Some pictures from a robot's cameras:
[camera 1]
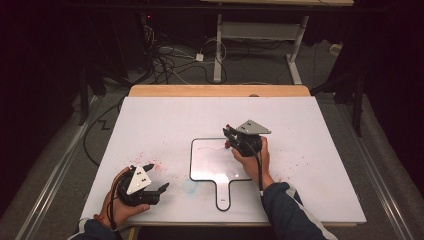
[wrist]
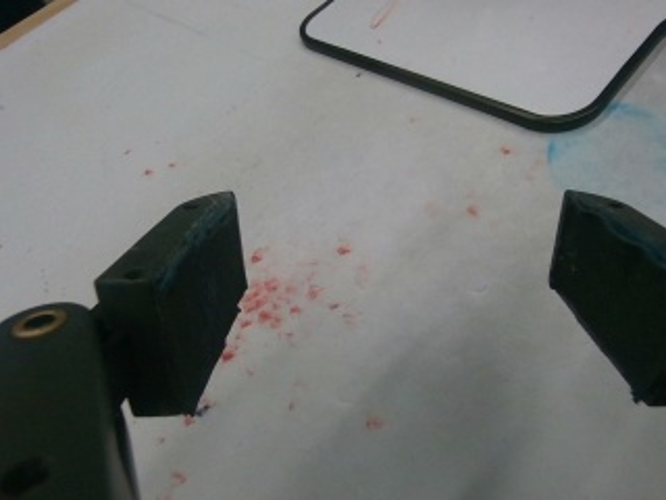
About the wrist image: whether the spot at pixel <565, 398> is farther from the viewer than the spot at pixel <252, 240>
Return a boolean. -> false
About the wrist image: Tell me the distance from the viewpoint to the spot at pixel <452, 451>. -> 4.3 inches
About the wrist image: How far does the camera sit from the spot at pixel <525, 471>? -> 4.0 inches
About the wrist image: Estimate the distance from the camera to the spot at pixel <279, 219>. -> 6.7 inches
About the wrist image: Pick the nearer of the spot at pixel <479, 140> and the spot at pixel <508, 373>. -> the spot at pixel <508, 373>
